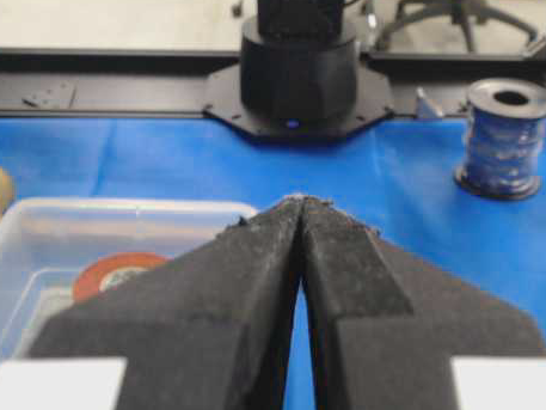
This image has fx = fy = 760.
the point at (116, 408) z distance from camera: 0.08 m
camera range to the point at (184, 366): 0.09 m
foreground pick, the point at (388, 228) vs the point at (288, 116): the point at (388, 228)
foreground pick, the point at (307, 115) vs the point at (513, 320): the point at (513, 320)
